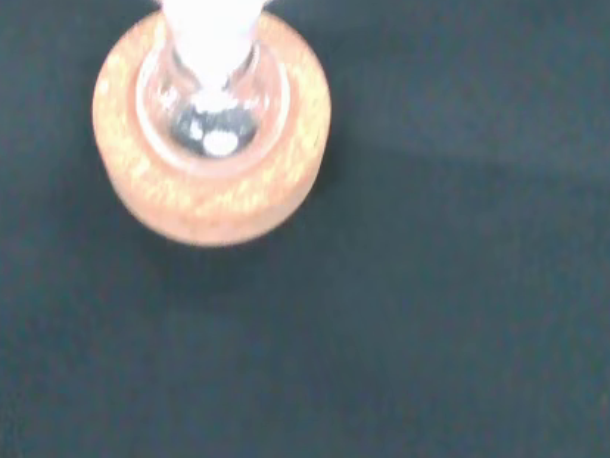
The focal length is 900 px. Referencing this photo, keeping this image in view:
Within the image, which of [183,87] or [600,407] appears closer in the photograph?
[183,87]

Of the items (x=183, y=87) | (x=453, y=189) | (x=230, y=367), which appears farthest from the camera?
(x=453, y=189)

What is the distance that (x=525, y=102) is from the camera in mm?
340

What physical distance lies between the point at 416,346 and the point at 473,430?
0.107ft

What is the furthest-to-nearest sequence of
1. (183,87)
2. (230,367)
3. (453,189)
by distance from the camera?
1. (453,189)
2. (230,367)
3. (183,87)

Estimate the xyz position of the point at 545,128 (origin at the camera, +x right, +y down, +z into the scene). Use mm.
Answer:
(91, -38, 338)

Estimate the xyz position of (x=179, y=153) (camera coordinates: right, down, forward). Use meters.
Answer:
(-0.040, -0.024, 0.288)

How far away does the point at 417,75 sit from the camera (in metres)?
0.339

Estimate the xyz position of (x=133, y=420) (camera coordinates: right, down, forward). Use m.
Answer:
(-0.055, 0.062, 0.295)

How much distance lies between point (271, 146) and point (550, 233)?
10.9cm

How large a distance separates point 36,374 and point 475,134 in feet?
0.576

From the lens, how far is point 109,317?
30.3 centimetres

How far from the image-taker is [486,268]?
32.0 centimetres

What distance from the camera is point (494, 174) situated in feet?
1.084

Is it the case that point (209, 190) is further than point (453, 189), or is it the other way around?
point (453, 189)

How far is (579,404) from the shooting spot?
0.309 meters

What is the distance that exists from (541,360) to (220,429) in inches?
4.39

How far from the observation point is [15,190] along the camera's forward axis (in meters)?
0.313

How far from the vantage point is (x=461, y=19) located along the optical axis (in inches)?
13.69

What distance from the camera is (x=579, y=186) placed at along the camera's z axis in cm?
33.2

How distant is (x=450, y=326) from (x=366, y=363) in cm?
3.2

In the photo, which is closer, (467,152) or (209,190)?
(209,190)

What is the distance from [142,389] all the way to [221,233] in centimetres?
5.7
